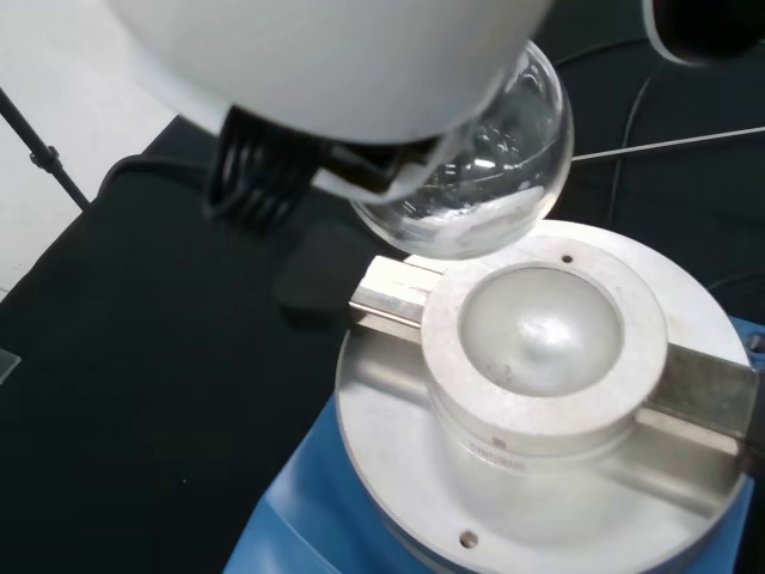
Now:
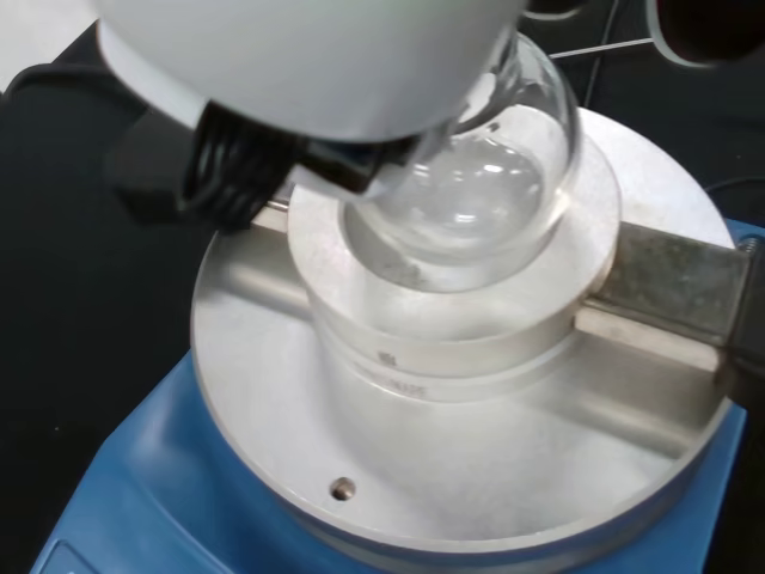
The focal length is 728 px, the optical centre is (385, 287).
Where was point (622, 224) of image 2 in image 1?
[668, 345]
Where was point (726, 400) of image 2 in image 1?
[743, 474]
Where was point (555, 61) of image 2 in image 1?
[582, 162]
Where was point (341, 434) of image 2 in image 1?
[462, 497]
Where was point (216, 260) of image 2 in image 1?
[350, 357]
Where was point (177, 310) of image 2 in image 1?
[276, 378]
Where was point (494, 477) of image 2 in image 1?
[579, 530]
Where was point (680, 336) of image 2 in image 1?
[712, 431]
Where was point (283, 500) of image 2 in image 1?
[422, 546]
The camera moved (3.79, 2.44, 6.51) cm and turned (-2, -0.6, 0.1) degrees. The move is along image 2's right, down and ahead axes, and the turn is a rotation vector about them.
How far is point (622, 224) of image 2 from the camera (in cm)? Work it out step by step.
Same point in image 1: (668, 345)
Lens distortion: small
With the camera's turn undone = (668, 345) rotated by (2, 0.6, -0.1) degrees = (676, 319)
Disparity in y = 319 - 224 = 95 px
Pixels from centre = 319 - 287 = 32 px
Depth = (focal length · move down - pixels from centre · move ahead) / disparity = (728 · 2.44 - 32 · 6.51) / 95 = (1776.32 - 208.32) / 95 = 1568 / 95 = 16.5 cm
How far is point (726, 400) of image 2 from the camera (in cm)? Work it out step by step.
Same point in image 1: (743, 474)
Lens distortion: small
With the camera's turn undone = (743, 474) rotated by (2, 0.6, -0.1) degrees = (750, 447)
Disparity in y = 447 - 400 = 47 px
Pixels from centre = 447 - 287 = 160 px
Depth = (focal length · move down - pixels from centre · move ahead) / disparity = (728 · 2.44 - 160 · 6.51) / 47 = (1776.32 - 1041.6) / 47 = 734.72 / 47 = 15.6 cm
